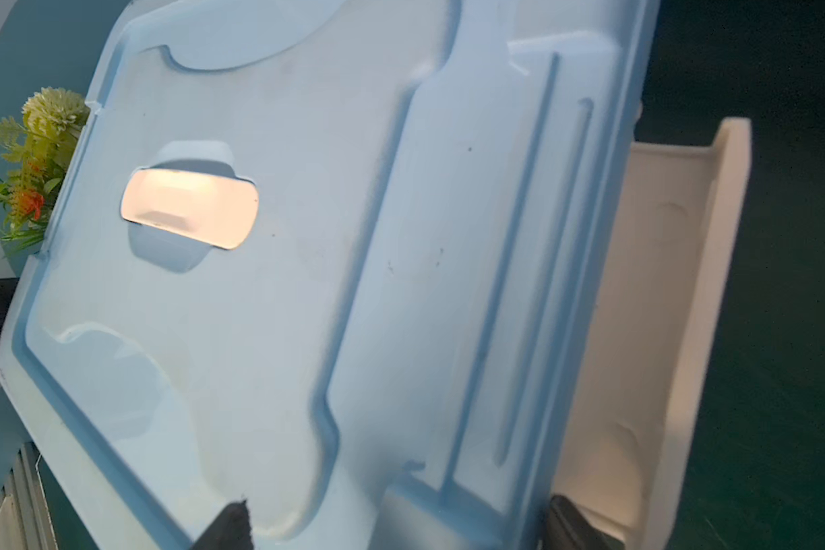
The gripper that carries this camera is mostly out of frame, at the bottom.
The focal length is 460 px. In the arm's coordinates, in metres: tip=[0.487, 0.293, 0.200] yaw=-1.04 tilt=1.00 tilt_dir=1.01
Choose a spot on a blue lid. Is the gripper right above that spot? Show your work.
Blue lid: pixel (393, 65)
Spot straight below the gripper: (397, 521)
Error right in the image ≈ 0.002 m
Error up in the image ≈ 0.116 m
Image right, in the arm's axes = (cos(yaw), sin(yaw)) = (cos(-1.04), sin(-1.04)) = (0.506, -0.862)
Image up, in the arm's axes = (-sin(yaw), cos(yaw)) = (0.862, 0.506)
Move = error right · image right + error up · image up = 0.002 · (0.506, -0.862) + 0.116 · (0.862, 0.506) = (0.101, 0.057) m
Goal = tip + move = (0.487, 0.293) + (0.101, 0.057) = (0.588, 0.350) m
Distance to move = √(0.101² + 0.057²) = 0.116 m
Lined up (within 0.02 m)? 0.116 ≥ 0.02, so no
